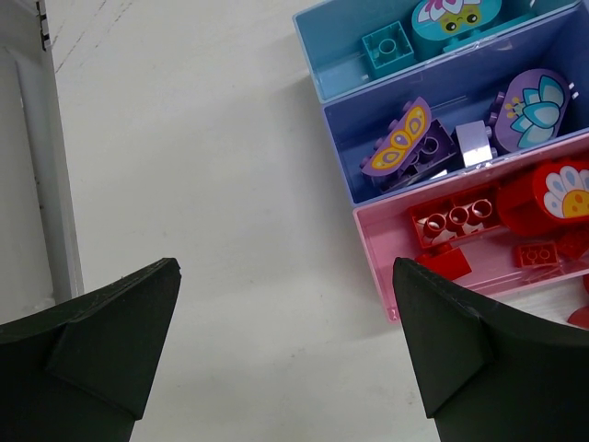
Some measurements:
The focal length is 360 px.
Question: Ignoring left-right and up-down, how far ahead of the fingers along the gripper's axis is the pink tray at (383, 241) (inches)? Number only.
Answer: 3.5

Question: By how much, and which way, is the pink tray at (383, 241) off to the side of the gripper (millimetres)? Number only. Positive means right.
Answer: 74

